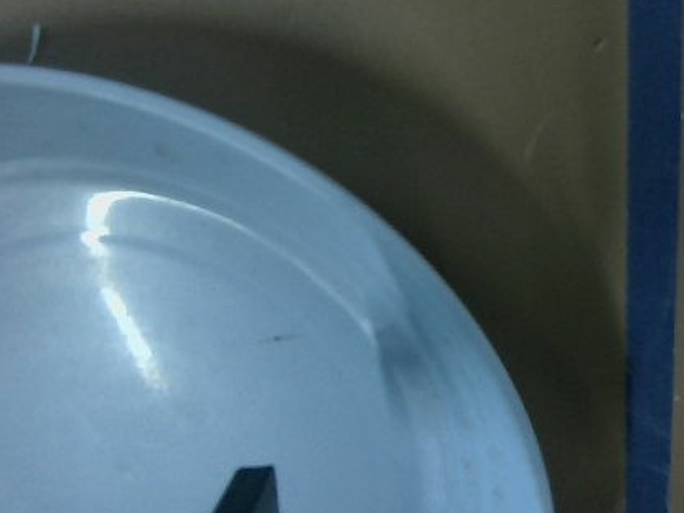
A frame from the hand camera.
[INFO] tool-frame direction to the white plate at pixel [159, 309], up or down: up
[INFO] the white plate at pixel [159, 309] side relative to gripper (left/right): left
